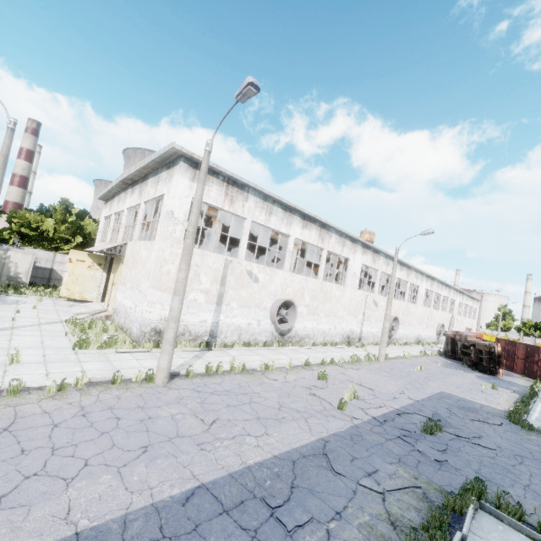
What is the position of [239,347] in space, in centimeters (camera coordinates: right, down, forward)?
(-189, 468, 1653)

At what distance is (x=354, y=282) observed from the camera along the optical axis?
25703mm

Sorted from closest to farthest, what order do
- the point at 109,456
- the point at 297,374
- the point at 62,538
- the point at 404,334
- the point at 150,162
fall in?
the point at 62,538 → the point at 109,456 → the point at 297,374 → the point at 150,162 → the point at 404,334

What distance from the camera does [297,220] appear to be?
65.4 feet

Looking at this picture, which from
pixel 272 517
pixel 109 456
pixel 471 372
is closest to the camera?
pixel 272 517

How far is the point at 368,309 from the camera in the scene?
91.1ft

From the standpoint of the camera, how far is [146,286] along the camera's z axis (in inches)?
557

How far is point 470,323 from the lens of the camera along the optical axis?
57.3 meters

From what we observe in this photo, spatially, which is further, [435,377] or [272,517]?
[435,377]

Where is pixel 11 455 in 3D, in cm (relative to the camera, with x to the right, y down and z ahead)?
(-486, 346, 507)

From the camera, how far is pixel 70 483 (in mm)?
4688

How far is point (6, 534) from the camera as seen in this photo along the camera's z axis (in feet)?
12.1

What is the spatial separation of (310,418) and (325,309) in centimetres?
1460

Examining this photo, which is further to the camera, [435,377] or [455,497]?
[435,377]

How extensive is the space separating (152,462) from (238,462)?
1807 millimetres

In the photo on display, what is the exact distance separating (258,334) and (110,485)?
531 inches

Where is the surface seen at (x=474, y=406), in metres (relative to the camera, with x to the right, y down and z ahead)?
(10.20, 6.78, 13.52)

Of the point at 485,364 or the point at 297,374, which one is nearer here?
the point at 297,374

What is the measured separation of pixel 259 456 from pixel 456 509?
13.9 ft

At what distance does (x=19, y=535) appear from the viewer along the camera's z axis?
369 centimetres

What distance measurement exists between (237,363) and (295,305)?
23.4 ft

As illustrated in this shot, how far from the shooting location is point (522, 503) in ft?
20.8

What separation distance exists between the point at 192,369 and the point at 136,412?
3237mm
